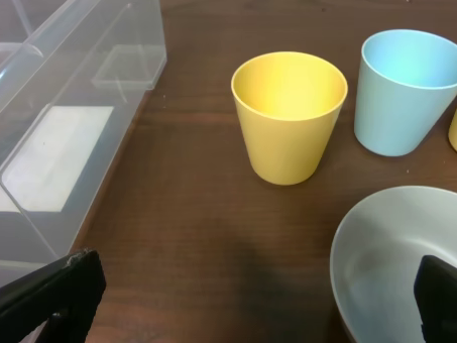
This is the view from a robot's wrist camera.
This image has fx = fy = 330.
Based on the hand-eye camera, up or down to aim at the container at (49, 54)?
Up.

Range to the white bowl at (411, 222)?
~8.5 inches.

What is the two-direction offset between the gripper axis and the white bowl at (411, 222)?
Right 4.1 inches; down 2.2 inches.

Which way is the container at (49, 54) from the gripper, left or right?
Left.

